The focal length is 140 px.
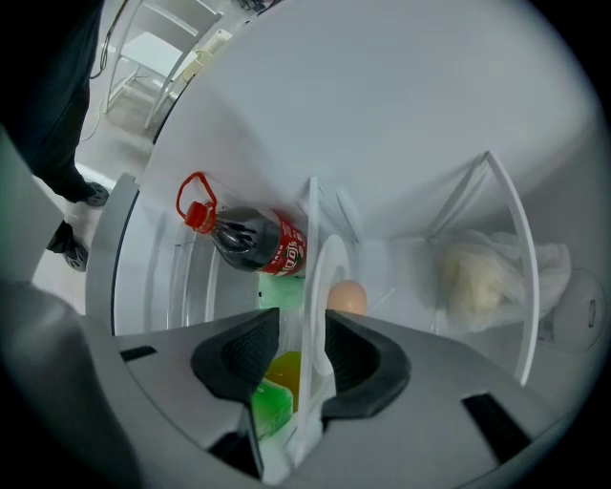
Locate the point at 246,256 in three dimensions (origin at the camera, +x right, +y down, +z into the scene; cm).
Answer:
(-7.6, 1.9, 17.7)

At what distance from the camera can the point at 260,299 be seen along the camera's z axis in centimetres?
27.5

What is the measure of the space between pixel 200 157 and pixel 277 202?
11.8cm

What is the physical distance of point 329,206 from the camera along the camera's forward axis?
21.6 cm

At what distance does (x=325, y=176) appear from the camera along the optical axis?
156 mm

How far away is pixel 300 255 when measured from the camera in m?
0.241

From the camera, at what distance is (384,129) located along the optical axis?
3.61 inches

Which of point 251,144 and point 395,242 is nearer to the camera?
point 251,144

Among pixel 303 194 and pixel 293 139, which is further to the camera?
pixel 303 194

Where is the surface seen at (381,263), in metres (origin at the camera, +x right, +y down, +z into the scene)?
(0.193, 0.054, 0.342)

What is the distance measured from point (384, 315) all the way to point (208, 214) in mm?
410

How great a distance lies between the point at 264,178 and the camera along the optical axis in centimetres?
16.1

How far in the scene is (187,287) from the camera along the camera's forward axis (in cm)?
21.2

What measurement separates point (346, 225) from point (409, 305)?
0.831 feet

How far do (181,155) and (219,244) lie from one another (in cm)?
11.3

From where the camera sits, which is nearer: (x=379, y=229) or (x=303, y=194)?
(x=303, y=194)

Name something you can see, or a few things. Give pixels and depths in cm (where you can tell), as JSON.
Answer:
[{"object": "white plate", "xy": [323, 273]}, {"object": "dark soda bottle", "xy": [251, 243], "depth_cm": 17.7}, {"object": "egg", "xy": [347, 296]}]

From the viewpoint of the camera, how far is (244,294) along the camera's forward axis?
0.249 m
